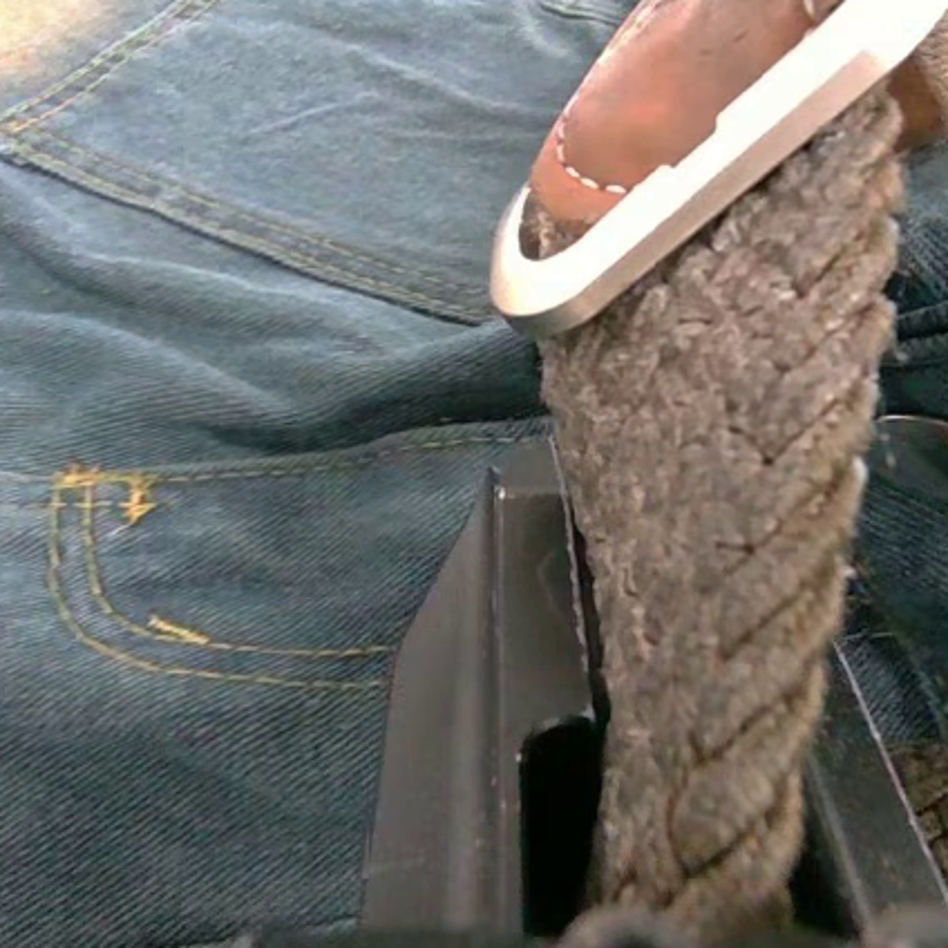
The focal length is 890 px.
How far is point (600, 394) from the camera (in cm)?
6.6
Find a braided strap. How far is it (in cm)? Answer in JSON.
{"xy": [714, 403], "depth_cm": 5.8}
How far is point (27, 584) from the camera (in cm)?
13.9
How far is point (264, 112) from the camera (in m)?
0.228
